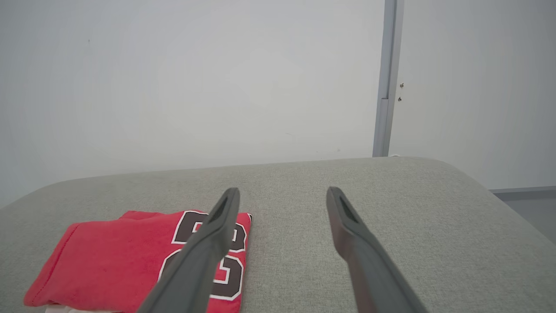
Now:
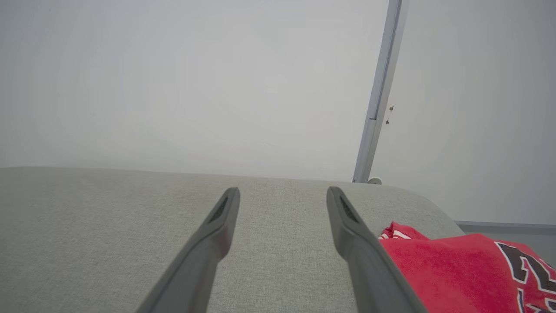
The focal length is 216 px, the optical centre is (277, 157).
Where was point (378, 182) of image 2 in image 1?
[398, 157]
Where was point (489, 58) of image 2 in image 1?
[492, 23]
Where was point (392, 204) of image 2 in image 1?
[411, 168]
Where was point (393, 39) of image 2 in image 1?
[394, 19]
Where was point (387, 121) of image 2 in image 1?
[399, 98]
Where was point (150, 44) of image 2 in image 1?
[177, 56]
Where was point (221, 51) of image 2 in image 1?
[238, 54]
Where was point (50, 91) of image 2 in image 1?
[94, 110]
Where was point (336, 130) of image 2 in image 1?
[350, 112]
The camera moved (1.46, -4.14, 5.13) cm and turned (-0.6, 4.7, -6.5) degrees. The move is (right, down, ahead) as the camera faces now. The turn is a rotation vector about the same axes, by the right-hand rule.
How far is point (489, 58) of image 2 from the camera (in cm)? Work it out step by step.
In image 1: (492, 23)
Lens distortion: too large to triangulate
Depth ≈ 54.7 cm
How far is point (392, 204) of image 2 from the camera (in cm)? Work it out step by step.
In image 1: (411, 168)
Lens distortion: small
With the camera's turn undone = (411, 168) rotated by (0.6, -4.7, 6.5) degrees = (386, 179)
Parallax in y = 179 - 204 = -25 px
Pixels from centre = 179 - 157 = 22 px
Depth = (focal length · move down - pixels from centre · move ahead) / parallax = (216 · (-4.14) - 22 · 5.13) / (-25) = (-894.24 - 112.86) / (-25) = -1007.1 / (-25) = 40.3 cm
